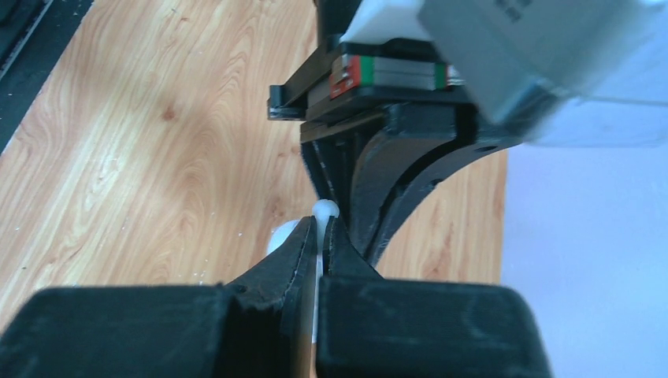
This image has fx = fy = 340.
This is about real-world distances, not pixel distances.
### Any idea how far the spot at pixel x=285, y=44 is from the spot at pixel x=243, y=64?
8 cm

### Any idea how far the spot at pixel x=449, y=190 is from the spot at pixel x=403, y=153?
51 cm

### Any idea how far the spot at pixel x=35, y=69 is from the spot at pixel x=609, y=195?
75 cm

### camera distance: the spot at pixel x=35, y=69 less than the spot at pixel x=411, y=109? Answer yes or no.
no

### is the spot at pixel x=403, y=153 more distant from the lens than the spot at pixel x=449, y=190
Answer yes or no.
no

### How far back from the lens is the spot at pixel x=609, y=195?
50 cm

